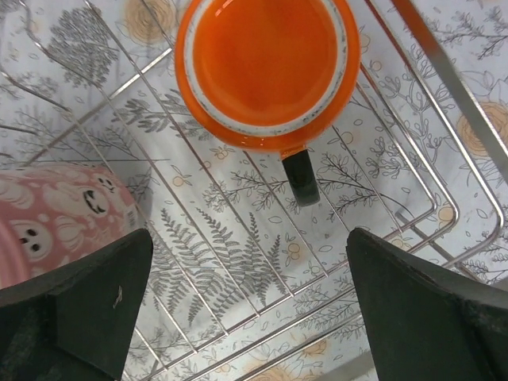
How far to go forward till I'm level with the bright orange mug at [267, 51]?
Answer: ~60 mm
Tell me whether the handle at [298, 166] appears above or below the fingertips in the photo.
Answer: above
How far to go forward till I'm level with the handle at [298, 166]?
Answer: ~34 mm
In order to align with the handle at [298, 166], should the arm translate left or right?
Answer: right
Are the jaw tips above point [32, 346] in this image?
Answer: yes
